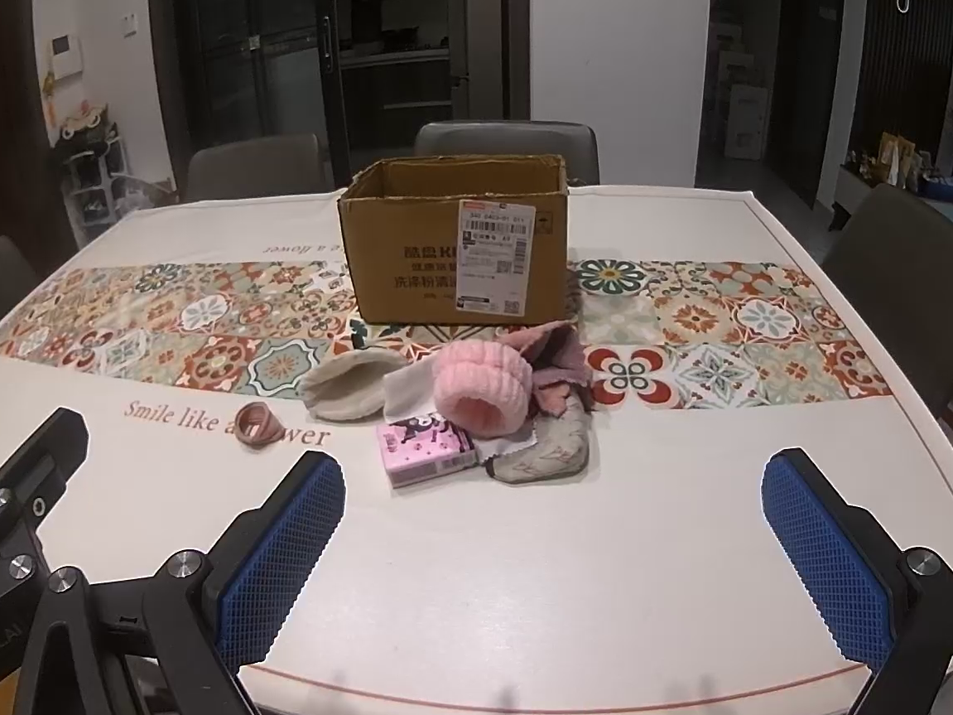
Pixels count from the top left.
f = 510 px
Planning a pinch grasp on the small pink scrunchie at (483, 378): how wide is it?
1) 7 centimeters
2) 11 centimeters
1)
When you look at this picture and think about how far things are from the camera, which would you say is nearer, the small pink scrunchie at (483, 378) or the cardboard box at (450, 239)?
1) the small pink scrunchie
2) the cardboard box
1)
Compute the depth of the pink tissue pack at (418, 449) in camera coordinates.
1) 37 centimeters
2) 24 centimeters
1)
